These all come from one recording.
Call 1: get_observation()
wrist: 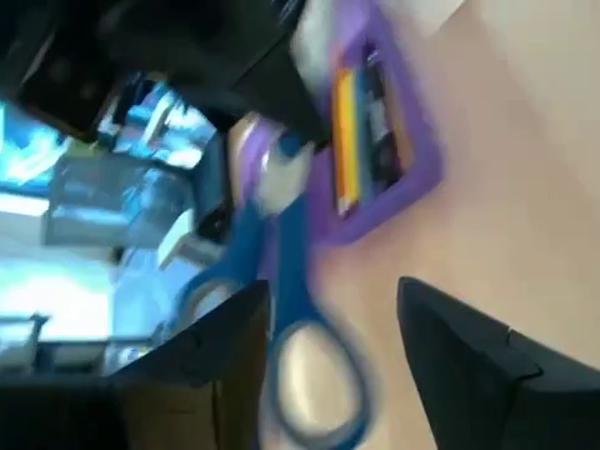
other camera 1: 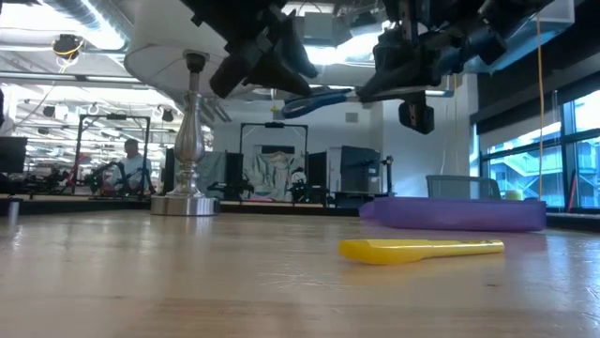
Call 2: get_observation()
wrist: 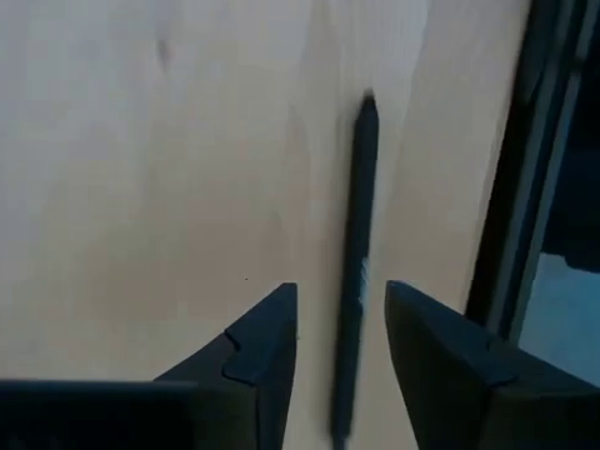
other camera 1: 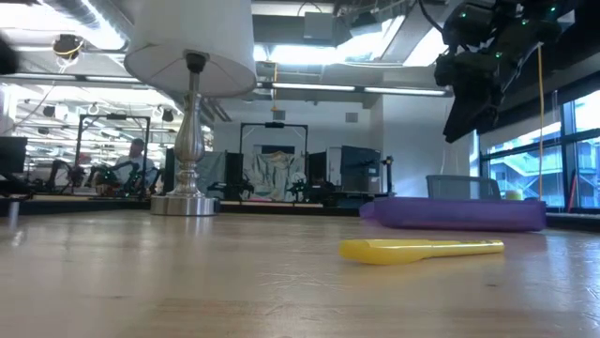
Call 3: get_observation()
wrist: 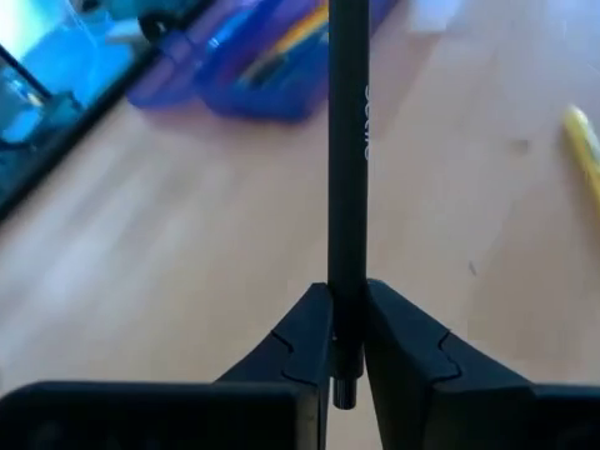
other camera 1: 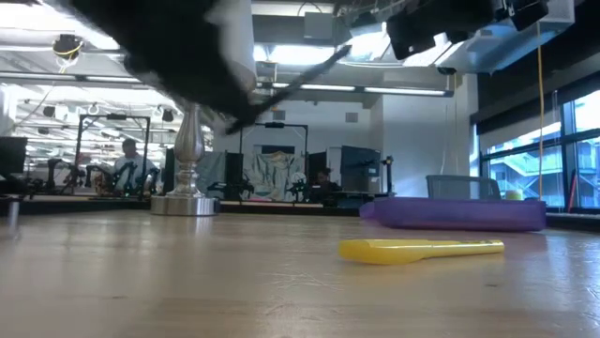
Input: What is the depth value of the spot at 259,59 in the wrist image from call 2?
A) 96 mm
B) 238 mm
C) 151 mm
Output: C
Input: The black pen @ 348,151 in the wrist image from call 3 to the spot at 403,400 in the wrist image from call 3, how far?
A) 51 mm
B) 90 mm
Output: A
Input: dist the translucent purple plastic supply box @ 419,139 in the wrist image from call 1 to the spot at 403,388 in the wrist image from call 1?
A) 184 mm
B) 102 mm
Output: A
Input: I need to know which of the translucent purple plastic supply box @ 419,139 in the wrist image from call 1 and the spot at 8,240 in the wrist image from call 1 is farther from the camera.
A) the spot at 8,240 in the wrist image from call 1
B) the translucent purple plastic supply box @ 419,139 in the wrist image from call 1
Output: A
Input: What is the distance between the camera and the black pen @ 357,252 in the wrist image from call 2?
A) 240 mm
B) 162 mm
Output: B
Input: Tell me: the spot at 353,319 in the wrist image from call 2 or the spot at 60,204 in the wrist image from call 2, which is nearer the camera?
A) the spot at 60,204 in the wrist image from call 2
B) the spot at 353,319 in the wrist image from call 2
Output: A
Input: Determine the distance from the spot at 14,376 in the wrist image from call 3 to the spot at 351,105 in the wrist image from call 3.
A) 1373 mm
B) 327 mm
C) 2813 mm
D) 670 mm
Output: B
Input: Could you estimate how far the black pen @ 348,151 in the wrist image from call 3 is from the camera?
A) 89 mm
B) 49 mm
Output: A
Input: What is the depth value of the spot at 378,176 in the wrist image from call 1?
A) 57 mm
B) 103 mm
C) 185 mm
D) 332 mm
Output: D
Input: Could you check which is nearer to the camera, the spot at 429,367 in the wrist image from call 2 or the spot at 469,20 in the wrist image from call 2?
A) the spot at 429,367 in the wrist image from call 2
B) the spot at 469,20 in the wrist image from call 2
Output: A
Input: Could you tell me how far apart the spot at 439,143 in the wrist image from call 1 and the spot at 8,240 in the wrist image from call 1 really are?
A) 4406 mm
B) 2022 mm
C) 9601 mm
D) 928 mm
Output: A
